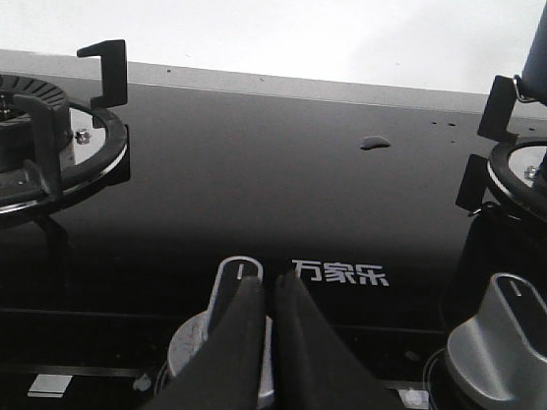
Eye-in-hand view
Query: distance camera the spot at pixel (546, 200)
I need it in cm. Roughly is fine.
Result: 31 cm
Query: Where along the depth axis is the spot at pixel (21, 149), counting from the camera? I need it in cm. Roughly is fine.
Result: 27 cm
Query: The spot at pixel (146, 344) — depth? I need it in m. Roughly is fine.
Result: 0.19 m
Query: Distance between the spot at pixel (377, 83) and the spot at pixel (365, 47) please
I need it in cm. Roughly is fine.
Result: 5 cm
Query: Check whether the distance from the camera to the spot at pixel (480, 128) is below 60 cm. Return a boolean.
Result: true
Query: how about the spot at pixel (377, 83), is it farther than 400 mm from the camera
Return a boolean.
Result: true
